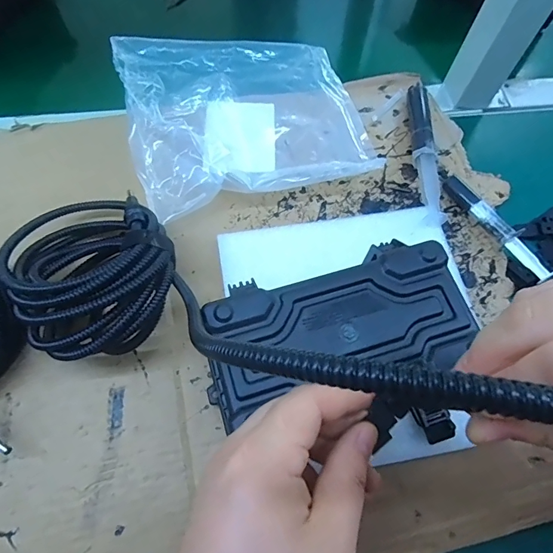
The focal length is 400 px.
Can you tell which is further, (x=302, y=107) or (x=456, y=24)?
(x=456, y=24)

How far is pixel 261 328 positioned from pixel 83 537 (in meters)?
0.189

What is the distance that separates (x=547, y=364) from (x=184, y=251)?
11.45 inches

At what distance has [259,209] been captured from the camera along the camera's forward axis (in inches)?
14.78

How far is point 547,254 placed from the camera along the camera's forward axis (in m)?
0.364

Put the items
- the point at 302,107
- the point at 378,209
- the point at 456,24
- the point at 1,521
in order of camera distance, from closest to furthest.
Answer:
the point at 1,521 < the point at 378,209 < the point at 302,107 < the point at 456,24

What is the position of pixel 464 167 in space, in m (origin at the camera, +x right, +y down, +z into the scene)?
(0.188, -0.109, 0.401)

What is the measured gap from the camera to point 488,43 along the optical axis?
1.250ft

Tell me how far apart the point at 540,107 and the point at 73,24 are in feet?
2.050

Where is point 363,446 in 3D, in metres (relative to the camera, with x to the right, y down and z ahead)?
(0.040, 0.078, 0.184)

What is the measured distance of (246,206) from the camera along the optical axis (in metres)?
0.376

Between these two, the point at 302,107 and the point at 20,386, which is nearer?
the point at 20,386

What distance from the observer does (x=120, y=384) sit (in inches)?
12.14

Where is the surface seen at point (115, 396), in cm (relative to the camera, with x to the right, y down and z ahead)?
(-12.2, 9.1, 30.4)

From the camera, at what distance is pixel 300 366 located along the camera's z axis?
22.8 cm

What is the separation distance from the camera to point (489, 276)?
35.4 centimetres

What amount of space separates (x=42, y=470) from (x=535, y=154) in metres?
0.546

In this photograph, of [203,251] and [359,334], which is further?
[203,251]

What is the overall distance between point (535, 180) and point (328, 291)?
1.106 feet

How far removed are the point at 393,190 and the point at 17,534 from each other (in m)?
0.401

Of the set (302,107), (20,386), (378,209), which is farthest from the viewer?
(302,107)

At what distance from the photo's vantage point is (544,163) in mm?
441

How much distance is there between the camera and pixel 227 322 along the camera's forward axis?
23.5 centimetres
